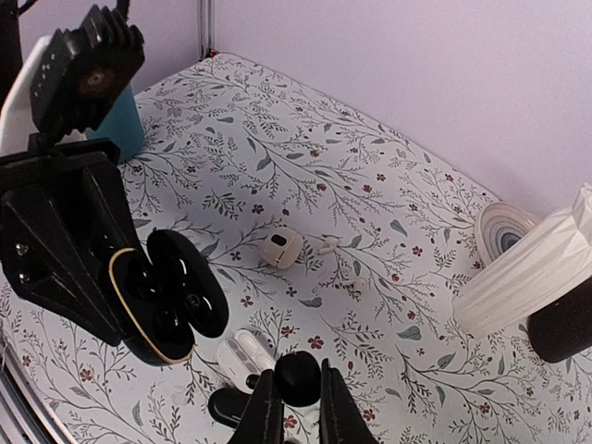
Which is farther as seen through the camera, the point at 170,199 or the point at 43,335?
the point at 170,199

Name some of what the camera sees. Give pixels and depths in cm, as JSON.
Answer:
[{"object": "case", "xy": [162, 305], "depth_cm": 12.1}, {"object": "black earbud", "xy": [298, 375], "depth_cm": 8.6}]

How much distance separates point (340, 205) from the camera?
1.510ft

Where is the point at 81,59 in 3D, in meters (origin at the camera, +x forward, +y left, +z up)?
(0.080, 0.073, 0.054)

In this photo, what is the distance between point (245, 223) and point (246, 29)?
49.6 centimetres

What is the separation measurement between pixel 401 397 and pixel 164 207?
39.4 centimetres

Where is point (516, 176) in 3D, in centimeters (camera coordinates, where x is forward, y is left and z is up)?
(48.1, -40.4, 8.0)

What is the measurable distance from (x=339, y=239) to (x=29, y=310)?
436 mm

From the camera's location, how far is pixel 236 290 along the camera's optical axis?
0.364m

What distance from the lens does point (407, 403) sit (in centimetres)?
30.6

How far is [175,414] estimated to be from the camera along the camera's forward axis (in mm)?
270

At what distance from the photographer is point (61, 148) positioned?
132mm

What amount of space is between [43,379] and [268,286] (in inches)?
12.16

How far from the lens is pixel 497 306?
30.1cm

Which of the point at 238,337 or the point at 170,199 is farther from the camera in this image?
the point at 170,199

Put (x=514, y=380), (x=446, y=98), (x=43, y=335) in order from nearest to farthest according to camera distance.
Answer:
1. (x=43, y=335)
2. (x=514, y=380)
3. (x=446, y=98)

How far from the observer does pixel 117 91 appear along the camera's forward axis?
0.109 meters

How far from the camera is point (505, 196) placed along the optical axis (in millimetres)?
520
